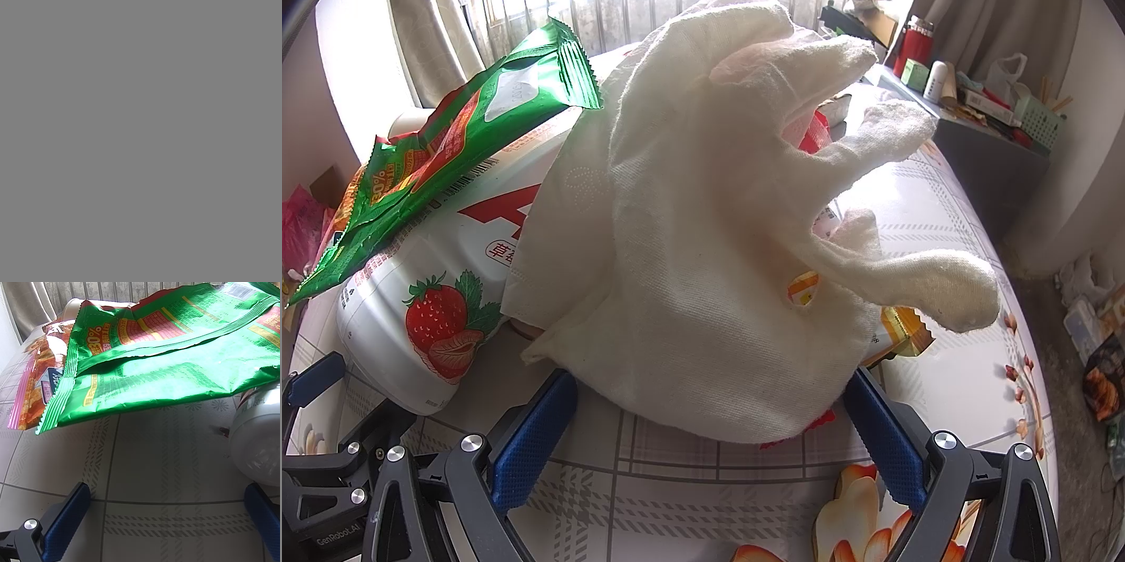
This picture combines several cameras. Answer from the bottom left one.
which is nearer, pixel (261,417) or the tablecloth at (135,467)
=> Pixel (261,417)
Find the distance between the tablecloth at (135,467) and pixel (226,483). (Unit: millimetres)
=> 65 millimetres
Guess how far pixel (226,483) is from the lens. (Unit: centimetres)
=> 11.2 centimetres
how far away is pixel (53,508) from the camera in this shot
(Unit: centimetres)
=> 8.2 centimetres
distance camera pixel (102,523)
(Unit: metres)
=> 0.105 metres
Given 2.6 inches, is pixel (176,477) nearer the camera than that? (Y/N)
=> N
